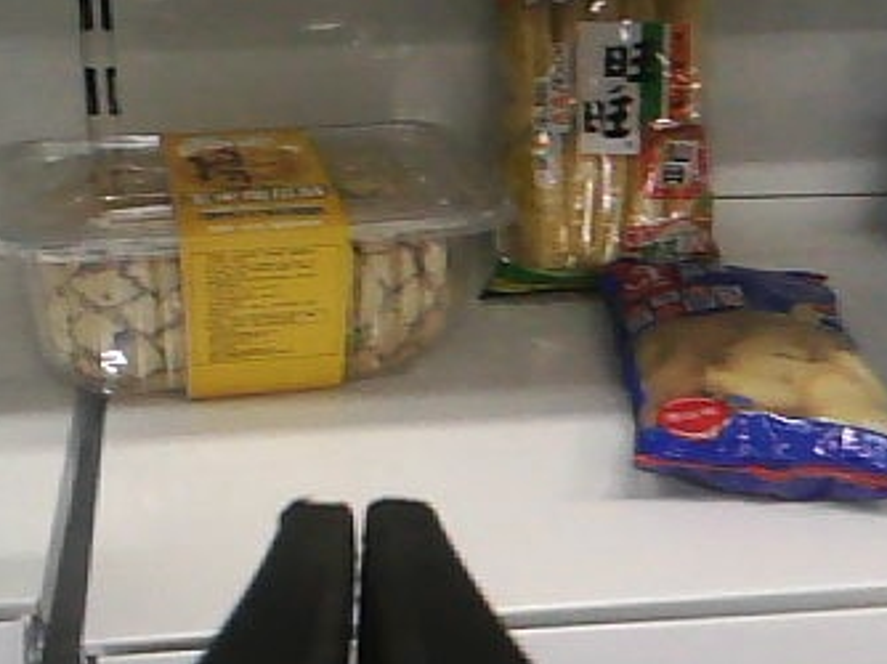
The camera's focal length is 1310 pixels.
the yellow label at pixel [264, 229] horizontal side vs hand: left
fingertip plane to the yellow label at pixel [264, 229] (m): 0.429
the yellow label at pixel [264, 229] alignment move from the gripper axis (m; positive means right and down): -0.036, 0.114
